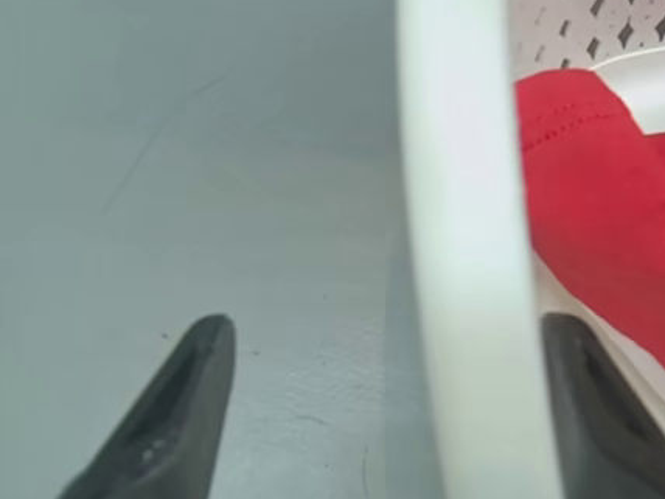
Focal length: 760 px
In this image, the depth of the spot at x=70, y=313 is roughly 26.1 centimeters.
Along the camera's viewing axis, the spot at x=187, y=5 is 29.1 centimeters out.
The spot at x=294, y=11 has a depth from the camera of 28.5 centimeters.
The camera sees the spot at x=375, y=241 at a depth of 25.6 centimeters.
